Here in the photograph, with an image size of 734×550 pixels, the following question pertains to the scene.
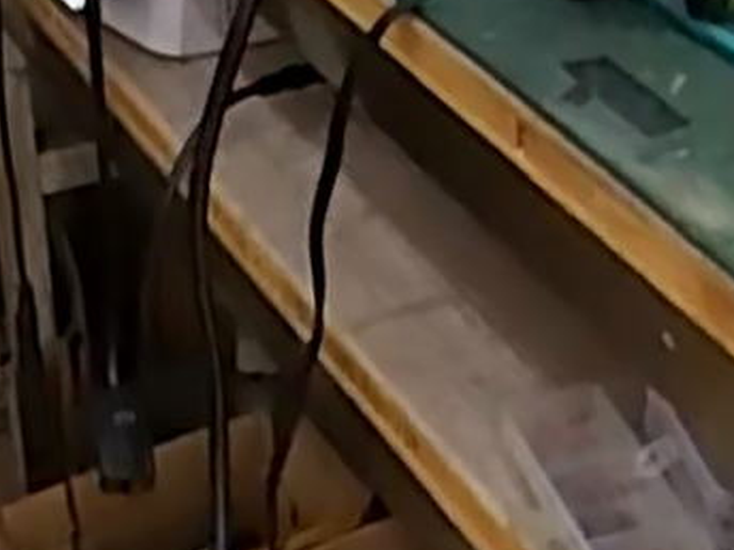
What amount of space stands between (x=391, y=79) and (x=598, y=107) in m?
0.07

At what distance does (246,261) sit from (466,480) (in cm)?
13.9

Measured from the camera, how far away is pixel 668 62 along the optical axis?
16.92 inches

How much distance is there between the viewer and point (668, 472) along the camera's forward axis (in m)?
0.47

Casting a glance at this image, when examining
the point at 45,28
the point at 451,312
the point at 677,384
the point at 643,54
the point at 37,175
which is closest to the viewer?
the point at 643,54

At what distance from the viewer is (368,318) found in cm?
57.5

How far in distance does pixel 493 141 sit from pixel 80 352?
32.79 inches

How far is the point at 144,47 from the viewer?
716 millimetres

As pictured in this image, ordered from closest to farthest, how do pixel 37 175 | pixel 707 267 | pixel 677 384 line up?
1. pixel 707 267
2. pixel 677 384
3. pixel 37 175

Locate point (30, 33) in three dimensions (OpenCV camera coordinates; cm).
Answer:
(-16.6, -12.0, 80.0)

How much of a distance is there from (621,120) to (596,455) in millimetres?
125

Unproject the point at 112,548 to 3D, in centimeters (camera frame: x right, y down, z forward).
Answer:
(-17.6, 19.0, 113.3)

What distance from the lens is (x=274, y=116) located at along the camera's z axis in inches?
26.83

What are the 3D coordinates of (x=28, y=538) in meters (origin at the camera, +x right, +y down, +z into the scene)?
(-0.230, 0.179, 1.118)

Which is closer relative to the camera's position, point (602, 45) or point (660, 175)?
point (660, 175)

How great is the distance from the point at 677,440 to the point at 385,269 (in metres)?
0.16

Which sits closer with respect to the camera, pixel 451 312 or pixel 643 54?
pixel 643 54

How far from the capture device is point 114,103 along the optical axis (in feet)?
2.34

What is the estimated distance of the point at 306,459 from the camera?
1104mm

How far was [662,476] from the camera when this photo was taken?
0.47 m

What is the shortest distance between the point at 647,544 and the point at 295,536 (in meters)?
0.62

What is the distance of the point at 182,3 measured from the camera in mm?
699

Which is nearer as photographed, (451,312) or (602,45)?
(602,45)
